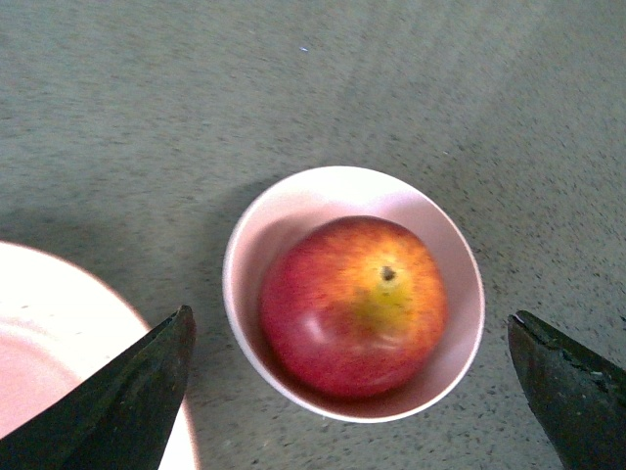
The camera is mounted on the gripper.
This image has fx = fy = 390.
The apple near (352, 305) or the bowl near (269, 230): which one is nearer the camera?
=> The apple.
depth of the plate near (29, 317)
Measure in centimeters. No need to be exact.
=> 17 centimeters.
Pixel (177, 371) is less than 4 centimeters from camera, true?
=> Nope.
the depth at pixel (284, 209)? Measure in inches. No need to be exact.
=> 7 inches.
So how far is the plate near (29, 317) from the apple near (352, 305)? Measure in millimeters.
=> 145 millimeters.
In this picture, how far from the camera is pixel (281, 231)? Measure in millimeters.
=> 193 millimeters.
